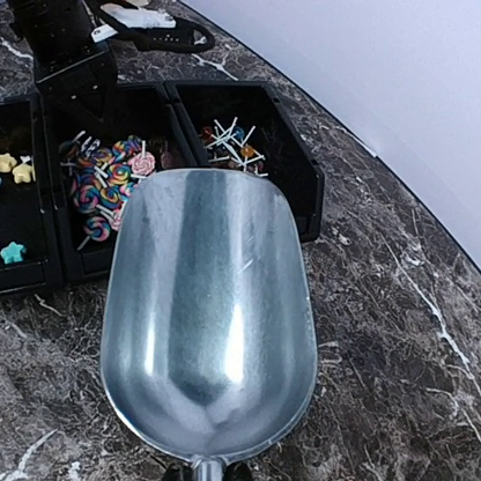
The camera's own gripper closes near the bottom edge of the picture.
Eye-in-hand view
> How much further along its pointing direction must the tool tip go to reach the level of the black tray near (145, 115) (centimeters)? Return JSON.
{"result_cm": 34.8}
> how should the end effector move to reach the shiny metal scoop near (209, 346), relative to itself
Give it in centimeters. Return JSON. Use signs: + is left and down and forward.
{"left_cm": -0.1, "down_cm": -2.2, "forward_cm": 3.0}
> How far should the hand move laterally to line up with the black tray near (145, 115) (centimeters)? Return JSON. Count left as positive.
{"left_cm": 6.3}
